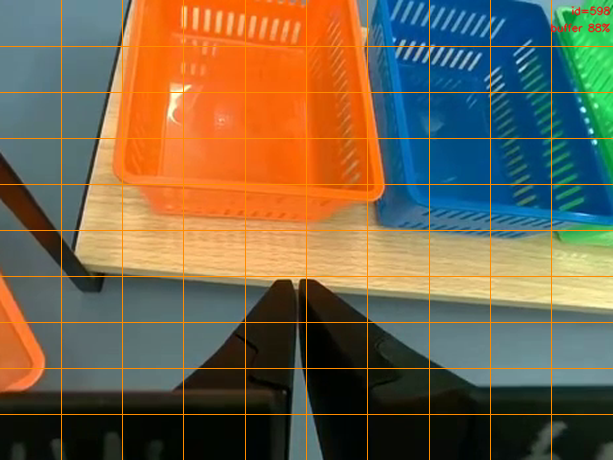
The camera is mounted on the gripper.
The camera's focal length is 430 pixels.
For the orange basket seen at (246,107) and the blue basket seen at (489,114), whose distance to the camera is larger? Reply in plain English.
The blue basket.
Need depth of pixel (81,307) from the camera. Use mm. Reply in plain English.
Close to 224 mm.
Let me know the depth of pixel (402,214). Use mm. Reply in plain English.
Around 215 mm.
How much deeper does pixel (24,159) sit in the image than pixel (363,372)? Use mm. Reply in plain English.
Pixel (24,159) sits 187 mm further back.
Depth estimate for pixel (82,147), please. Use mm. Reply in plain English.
I'd estimate 264 mm.
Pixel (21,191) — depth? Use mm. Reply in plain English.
Roughly 124 mm from the viewpoint.
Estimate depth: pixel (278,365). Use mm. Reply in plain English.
It's about 64 mm away.
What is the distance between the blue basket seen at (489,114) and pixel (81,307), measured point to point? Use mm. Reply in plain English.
~287 mm
